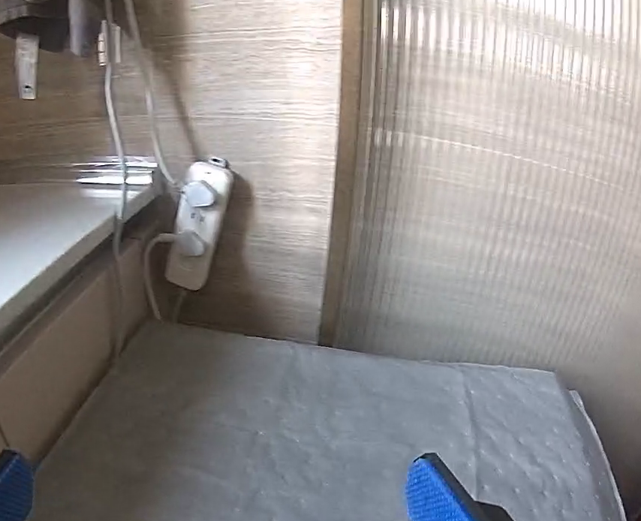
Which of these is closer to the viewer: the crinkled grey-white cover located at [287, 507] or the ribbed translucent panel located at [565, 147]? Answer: The crinkled grey-white cover
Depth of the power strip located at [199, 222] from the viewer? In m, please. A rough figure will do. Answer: 0.54m
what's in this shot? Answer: A flat surface with a grey cover sits in a corner beside a ribbed translucent panel and a wood-grain wall with a power strip on it, with blue gripper tips at the bottom edge.
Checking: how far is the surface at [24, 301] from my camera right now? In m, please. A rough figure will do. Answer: 0.31m
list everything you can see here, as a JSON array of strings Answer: ["power strip", "plugs", "cables", "wood-grain wall panel", "ribbed translucent panel", "grey quilted-looking cover", "white ledge", "blue textured gripper tips", "dark object at top left"]
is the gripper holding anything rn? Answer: No, nothing between the tips.
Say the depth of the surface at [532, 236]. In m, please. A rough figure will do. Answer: 0.52m
